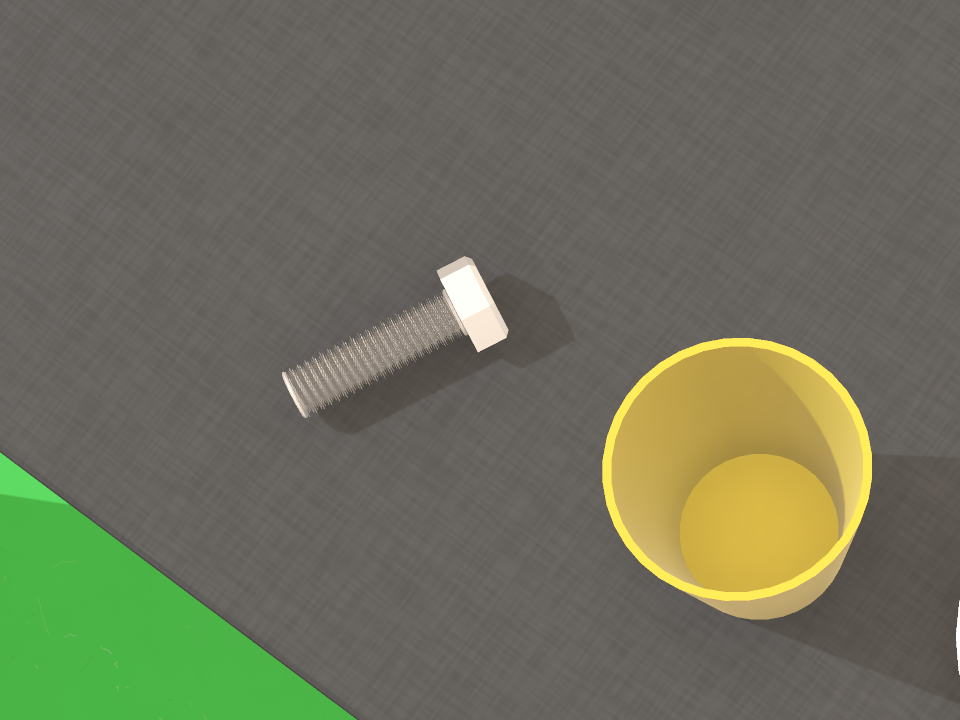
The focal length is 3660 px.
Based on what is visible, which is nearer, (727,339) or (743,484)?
(727,339)

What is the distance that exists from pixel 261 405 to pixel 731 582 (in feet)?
0.630

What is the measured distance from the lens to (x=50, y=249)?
1413mm

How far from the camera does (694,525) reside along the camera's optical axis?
1343 mm

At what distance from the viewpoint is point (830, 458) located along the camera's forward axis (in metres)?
1.306

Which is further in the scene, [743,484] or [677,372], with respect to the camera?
[743,484]

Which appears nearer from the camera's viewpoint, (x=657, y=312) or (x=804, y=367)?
(x=804, y=367)

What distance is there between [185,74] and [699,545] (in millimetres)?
277

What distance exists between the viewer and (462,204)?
139.2cm

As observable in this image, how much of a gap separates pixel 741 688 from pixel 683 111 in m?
0.223

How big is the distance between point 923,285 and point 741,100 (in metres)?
0.101

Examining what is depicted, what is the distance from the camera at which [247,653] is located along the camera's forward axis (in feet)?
6.608

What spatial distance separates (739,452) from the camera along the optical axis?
1.343 m

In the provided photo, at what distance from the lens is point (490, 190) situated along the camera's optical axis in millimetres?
1392

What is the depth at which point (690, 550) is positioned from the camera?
1.340 m

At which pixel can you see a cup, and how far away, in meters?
(739, 475), 1.345 meters

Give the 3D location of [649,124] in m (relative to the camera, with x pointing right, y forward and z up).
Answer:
(0.064, 1.390, 0.090)

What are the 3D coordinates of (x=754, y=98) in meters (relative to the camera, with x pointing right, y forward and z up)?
(0.104, 1.386, 0.099)
